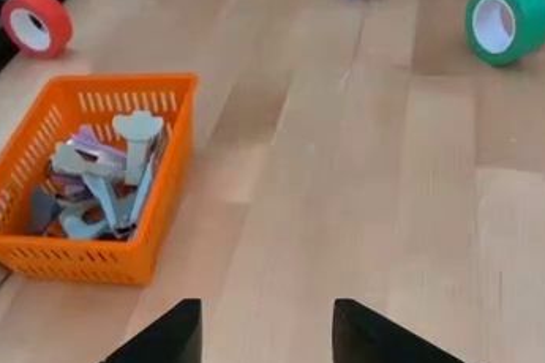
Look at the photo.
If the green tape roll were shoved to the right across the picture, would it head toward the edge or the middle?
Answer:
The edge.
If you read the photo like a line of Hebrew text, does the orange basket at column 84, row 100 come before or after the middle?
Answer:
After.
Which direction, right or left, would a camera pan that heads toward the orange basket at column 84, row 100?
Answer:
Left.
